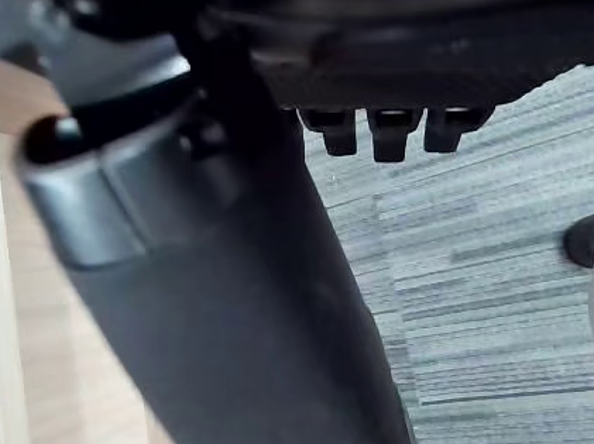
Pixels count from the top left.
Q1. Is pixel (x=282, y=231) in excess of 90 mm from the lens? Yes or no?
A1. No

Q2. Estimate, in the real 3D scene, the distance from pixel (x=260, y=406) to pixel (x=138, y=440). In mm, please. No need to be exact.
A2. 795 mm

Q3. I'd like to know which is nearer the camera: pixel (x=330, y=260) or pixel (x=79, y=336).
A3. Pixel (x=330, y=260)

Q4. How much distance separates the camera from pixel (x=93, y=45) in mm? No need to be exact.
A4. 50 mm

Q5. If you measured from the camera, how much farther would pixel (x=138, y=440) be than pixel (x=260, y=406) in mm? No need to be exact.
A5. 679 mm

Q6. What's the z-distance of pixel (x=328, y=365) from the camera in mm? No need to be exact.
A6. 68 mm

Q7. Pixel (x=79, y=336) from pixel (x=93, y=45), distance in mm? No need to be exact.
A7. 749 mm

